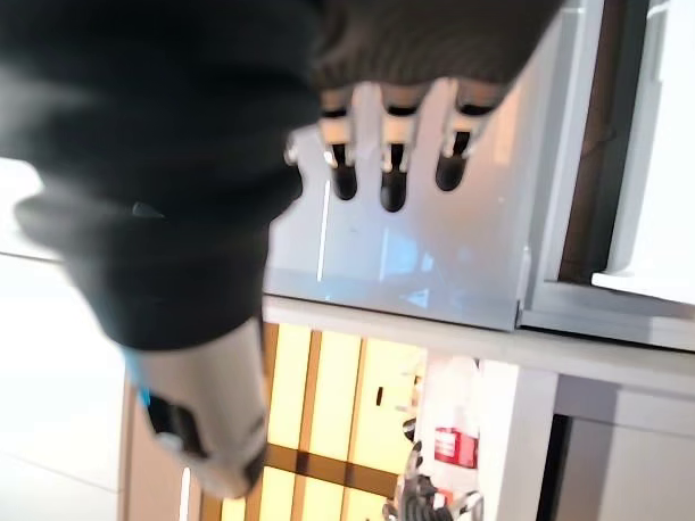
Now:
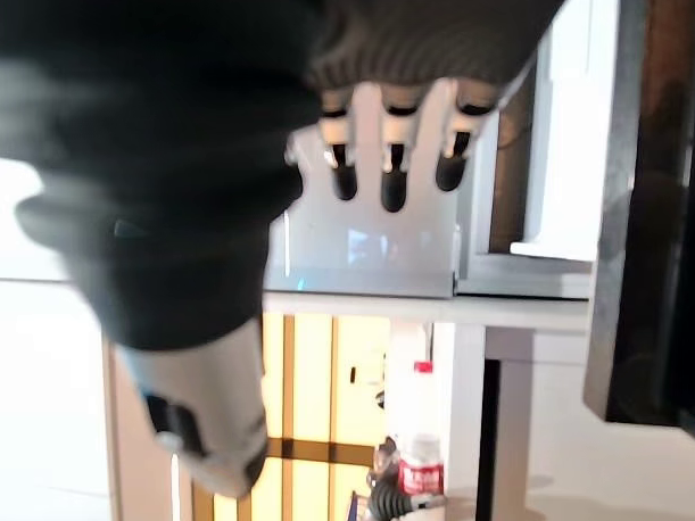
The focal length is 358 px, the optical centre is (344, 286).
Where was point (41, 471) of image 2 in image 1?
[52, 457]
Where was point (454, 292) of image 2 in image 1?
[517, 325]
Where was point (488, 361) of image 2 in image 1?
[556, 415]
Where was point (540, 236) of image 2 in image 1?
[631, 267]
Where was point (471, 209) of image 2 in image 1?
[544, 229]
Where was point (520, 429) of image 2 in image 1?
[587, 506]
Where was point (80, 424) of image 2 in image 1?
[94, 414]
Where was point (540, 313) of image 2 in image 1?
[632, 365]
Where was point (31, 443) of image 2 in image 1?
[45, 426]
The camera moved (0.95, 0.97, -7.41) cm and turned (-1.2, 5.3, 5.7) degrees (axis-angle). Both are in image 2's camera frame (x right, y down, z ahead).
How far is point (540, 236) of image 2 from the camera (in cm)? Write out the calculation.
Match in image 1: (631, 267)
Lens distortion: small
Corrected for the turn = (631, 267) rotated by (1.2, -5.3, -5.7) degrees = (577, 236)
Parallax in x = 577 − 540 = 37 px
Pixels from centre = 577 − 344 = 233 px
Depth = (focal length × move right − pixels from centre × move ahead) ÷ parallax = (358 × 0.95 − 233 × (-7.41)) ÷ 37 = (340.1 − (-1726.53)) ÷ 37 = 2066.63 ÷ 37 = 55.9 cm
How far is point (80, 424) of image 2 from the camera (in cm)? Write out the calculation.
Match in image 1: (94, 414)
Lens distortion: small
Corrected for the turn = (94, 414) rotated by (1.2, -5.3, -5.7) degrees = (59, 442)
Parallax in x = 59 − 80 = -21 px
Pixels from centre = 59 − 344 = -285 px
Depth = (focal length × move right − pixels from centre × move ahead) ÷ parallax = (358 × 0.95 − (-285) × (-7.41)) ÷ (-21) = (340.1 − 2111.85) ÷ (-21) = -1771.75 ÷ (-21) = 84.4 cm
